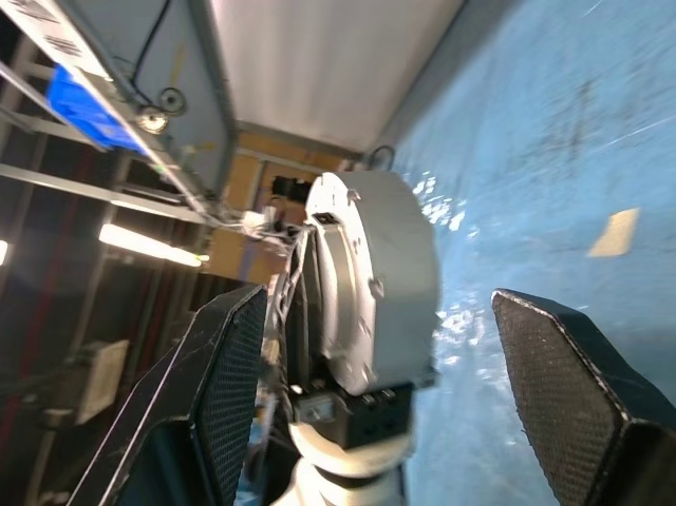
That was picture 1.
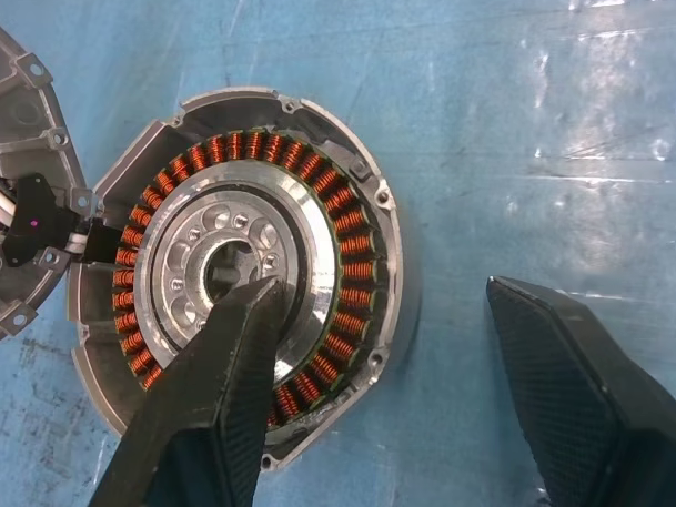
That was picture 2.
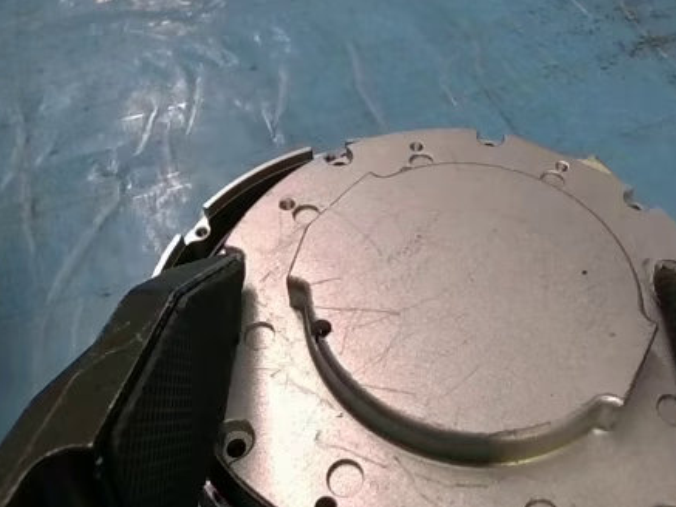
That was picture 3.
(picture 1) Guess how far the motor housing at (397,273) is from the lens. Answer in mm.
128 mm
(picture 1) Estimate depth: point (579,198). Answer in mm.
256 mm
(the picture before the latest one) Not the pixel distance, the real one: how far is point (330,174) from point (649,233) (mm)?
72 mm
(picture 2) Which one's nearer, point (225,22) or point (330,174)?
point (330,174)
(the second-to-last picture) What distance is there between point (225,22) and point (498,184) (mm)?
111 mm
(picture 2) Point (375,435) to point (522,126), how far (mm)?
87 mm
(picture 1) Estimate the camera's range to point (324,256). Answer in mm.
150 mm
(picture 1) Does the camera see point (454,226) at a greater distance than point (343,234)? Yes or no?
yes
